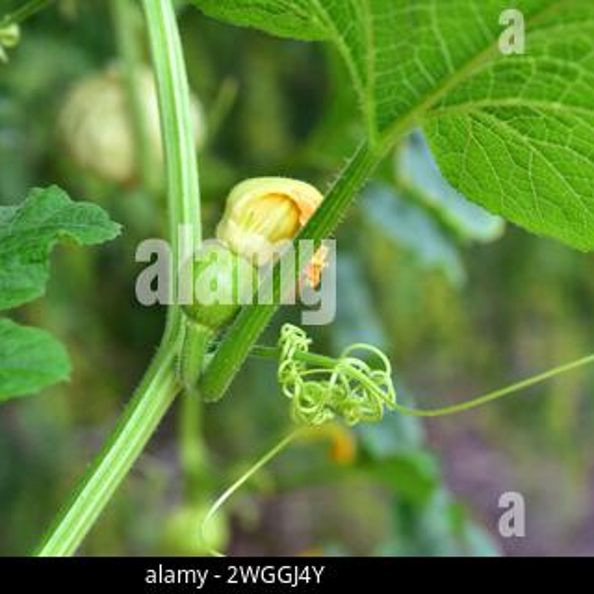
1. Give me the range from the camera to the green tendril coil at (333, 381). [m] Number only.
0.670
2. I want to know how far the thick green stem at (281, 284) is from the camera. [m] Number only.
0.637
3. In three-dimensional space, how far apart are the small green fruit at (216, 284) and the green tendril coil at (333, 381), in m? Number only.
0.056
